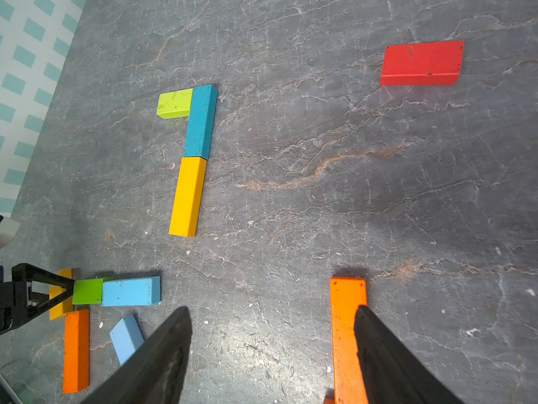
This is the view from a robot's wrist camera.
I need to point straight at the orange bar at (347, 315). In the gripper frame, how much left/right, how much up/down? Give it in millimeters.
Right 61 mm, down 79 mm.
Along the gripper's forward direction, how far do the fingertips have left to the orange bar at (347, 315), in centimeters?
Approximately 6.4 cm.
